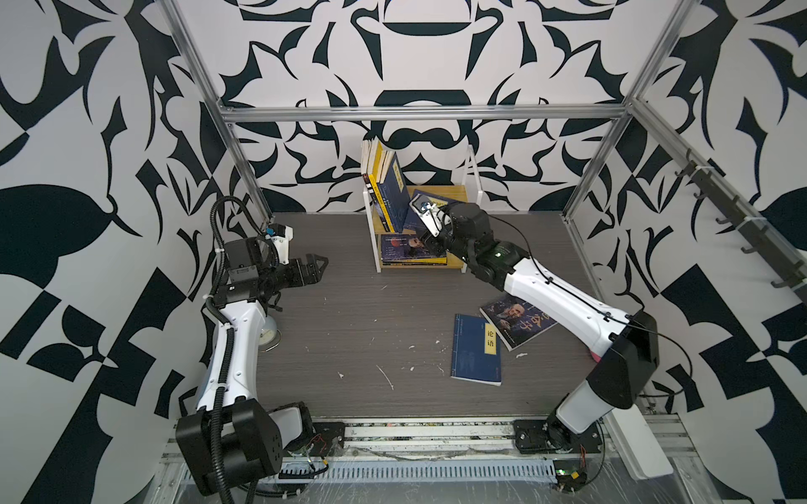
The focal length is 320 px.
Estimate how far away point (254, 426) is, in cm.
39.5
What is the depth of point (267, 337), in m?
0.878
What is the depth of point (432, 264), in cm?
103.5
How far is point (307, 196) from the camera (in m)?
1.228
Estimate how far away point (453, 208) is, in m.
0.606
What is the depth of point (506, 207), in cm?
128.1
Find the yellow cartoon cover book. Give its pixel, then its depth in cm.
(379, 193), 79.3 cm
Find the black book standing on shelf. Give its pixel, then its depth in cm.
(368, 185), 77.2 cm
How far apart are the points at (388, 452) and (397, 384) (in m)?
0.153
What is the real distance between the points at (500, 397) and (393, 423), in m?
0.283
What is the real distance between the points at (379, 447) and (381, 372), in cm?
17.5
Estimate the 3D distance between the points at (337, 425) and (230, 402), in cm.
43.4
